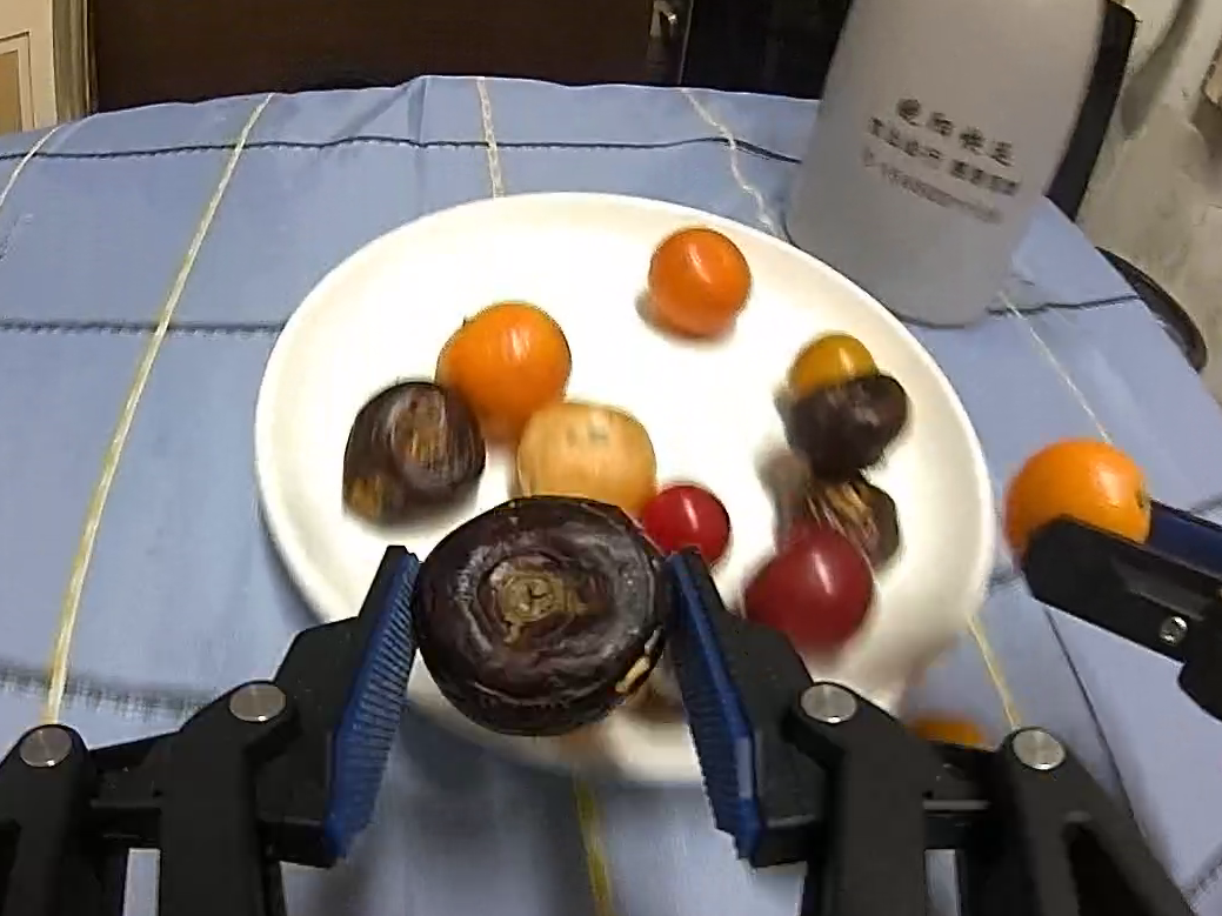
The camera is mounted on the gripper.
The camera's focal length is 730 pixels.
Q1. Would the dark brown wrinkled fruit seen at [547, 593] lead if the jug and the dark brown wrinkled fruit seen at [547, 593] got reeled in toward the camera together? Answer in JSON.
A1. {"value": "yes"}

Q2. Pulling the jug to centre it in the picture: is the leading edge its right or left side? Answer in JSON.
A2. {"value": "left"}

Q3. If the image were flipped vertically, which would be further left, the jug or the dark brown wrinkled fruit seen at [547, 593]? Answer in JSON.
A3. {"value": "the dark brown wrinkled fruit"}

Q4. After exchanging the positions of the dark brown wrinkled fruit seen at [547, 593] and the jug, would the camera see the jug as the more distant of the two? Answer in JSON.
A4. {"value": "no"}

Q5. A caption banner slides in from one edge of the photo. From which edge, top or bottom, must it come to cover the dark brown wrinkled fruit seen at [547, 593] before the jug? Answer in JSON.
A5. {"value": "bottom"}

